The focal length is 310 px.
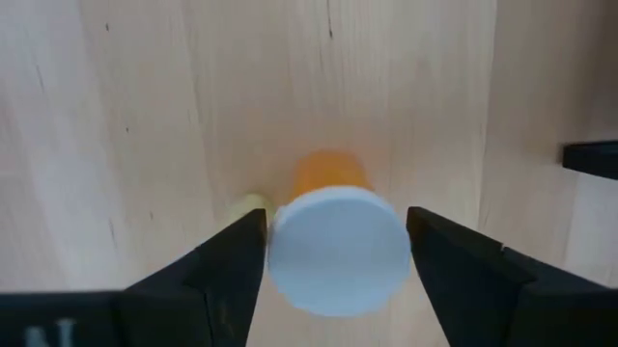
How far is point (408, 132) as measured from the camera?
148mm

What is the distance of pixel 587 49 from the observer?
0.136 meters

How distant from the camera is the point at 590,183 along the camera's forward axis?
15.1cm

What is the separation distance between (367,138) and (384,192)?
1.14 inches

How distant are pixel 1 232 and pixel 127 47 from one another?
12.9 centimetres

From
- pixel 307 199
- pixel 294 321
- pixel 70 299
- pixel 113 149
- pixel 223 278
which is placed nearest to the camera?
pixel 70 299

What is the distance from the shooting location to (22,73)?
148 millimetres

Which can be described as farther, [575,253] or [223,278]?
[575,253]

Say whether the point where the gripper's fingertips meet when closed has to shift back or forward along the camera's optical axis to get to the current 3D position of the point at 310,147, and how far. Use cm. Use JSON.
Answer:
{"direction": "forward", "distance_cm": 4.3}

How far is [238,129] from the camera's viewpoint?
15.1cm

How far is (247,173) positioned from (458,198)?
10.6 centimetres

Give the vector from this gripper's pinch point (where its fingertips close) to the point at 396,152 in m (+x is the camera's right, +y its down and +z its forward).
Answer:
(0.032, -0.027, 0.042)

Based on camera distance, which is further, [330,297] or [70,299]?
[330,297]

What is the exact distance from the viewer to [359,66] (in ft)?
0.465

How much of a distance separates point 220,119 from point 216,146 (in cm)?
1.4

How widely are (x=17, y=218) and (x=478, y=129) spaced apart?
0.244 m

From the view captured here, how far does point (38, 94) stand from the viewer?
15.0 centimetres

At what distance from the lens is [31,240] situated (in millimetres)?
171

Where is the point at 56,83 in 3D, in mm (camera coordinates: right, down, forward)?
(-121, -42, 148)

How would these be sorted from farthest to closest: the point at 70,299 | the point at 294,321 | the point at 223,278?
the point at 294,321
the point at 223,278
the point at 70,299

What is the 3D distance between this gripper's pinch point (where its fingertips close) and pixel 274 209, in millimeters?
58

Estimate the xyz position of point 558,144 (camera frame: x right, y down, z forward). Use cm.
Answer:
(12.0, -1.2, 14.7)

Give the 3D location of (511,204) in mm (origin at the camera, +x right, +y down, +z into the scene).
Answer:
(102, 18, 156)

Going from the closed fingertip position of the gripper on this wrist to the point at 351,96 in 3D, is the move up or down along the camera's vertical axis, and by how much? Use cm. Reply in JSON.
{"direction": "up", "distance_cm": 5.3}

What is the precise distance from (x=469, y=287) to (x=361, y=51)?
0.349ft

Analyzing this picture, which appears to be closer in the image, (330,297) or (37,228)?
(330,297)

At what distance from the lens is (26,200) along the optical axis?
0.165 m
